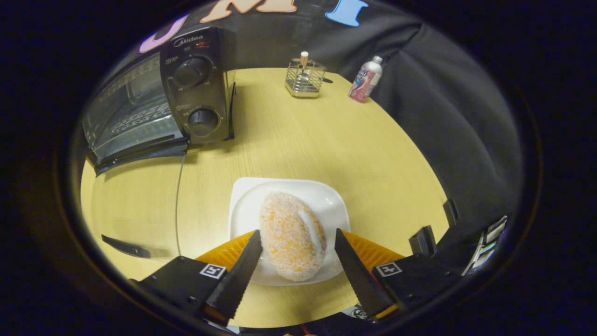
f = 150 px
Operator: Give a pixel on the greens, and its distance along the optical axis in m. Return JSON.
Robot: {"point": null, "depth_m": null}
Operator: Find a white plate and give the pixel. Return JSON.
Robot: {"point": [326, 198]}
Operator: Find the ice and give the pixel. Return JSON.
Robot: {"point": null}
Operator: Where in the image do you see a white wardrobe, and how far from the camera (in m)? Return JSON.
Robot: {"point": null, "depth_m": null}
